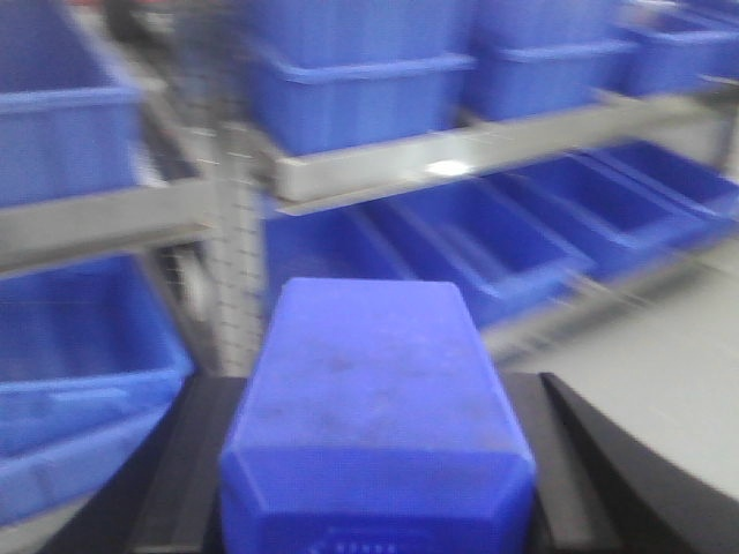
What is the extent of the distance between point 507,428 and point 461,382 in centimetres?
1.3

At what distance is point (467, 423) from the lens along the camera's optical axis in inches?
3.37

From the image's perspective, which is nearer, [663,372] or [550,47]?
[550,47]

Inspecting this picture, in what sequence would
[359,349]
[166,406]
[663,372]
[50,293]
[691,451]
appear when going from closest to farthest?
[359,349], [166,406], [50,293], [691,451], [663,372]

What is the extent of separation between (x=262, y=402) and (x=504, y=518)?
38 mm

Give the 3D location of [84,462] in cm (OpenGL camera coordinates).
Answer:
(-50.5, -36.8, -102.6)

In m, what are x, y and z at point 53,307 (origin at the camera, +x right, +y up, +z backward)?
(-0.758, -0.124, -1.386)

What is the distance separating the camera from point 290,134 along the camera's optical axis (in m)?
0.920

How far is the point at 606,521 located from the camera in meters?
0.078

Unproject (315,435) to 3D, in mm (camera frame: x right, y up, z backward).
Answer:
(-8, -26, -82)

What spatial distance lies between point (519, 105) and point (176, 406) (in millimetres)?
1059

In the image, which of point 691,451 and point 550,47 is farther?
point 691,451

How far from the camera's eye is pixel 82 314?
1423 millimetres

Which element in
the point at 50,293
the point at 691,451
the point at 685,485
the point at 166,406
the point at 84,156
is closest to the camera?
the point at 685,485

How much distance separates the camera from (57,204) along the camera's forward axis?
771 millimetres

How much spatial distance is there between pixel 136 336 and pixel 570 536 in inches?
53.35

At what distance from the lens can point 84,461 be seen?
102.4cm

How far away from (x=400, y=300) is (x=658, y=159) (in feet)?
7.240

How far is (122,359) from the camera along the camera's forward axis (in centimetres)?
132.4

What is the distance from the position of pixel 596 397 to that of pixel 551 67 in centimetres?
110.8

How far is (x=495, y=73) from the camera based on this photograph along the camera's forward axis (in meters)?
1.035

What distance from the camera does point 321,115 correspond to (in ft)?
2.960

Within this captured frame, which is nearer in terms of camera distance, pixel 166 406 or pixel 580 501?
pixel 580 501
